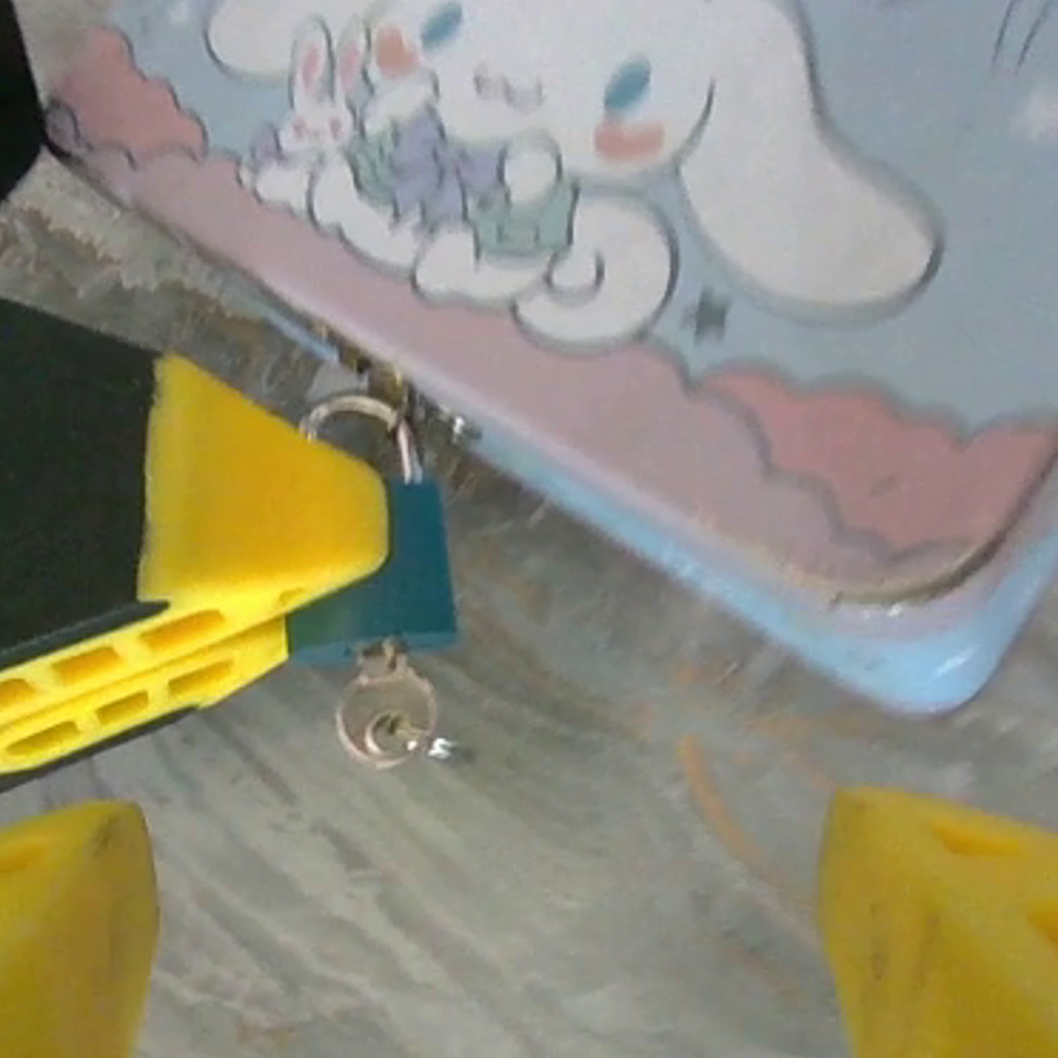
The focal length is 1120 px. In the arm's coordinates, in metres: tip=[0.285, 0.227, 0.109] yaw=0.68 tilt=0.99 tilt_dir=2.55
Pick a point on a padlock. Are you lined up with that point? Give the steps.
Padlock: pixel (403, 605)
Where the gripper would land if lowered vertically: (746, 919)
Error right in the picture ~ -0.036 m
Error up in the picture ~ 0.042 m
Picture right, in the arm's axes = (cos(yaw), sin(yaw)) = (cos(0.68), sin(0.68)) = (0.778, 0.629)
Picture up, in the arm's axes = (-sin(yaw), cos(yaw)) = (-0.629, 0.778)
Move = error right * picture right + error up * picture up = -0.036 * (0.778, 0.629) + 0.042 * (-0.629, 0.778) = (-0.054, 0.010) m
Target = tip + move = (0.285, 0.227) + (-0.054, 0.010) = (0.231, 0.237) m
Length of the move = sqrt((-0.054)**2 + 0.010**2) = 0.055 m
Lined up (within 0.02 m)? 0.055 >= 0.02, so no
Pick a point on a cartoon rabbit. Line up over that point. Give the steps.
Cartoon rabbit: pixel (580, 49)
Where the gripper would land if lowered vertically: (746, 919)
Error right in the picture ~ 0.009 m (as if seen from straight overhead; perspective puts the point's pixel left of the landing spot)
Error up in the picture ~ 0.103 m
Picture right, in the arm's axes = (cos(yaw), sin(yaw)) = (cos(0.68), sin(0.68)) = (0.778, 0.629)
Picture up, in the arm's axes = (-sin(yaw), cos(yaw)) = (-0.629, 0.778)
Move = error right * picture right + error up * picture up = 0.009 * (0.778, 0.629) + 0.103 * (-0.629, 0.778) = (-0.058, 0.086) m
Target = tip + move = (0.285, 0.227) + (-0.058, 0.086) = (0.227, 0.313) m
Length of the move = sqrt((-0.058)**2 + 0.086**2) = 0.104 m
Lined up before moving (within 0.02 m)? 0.104 >= 0.02, so no
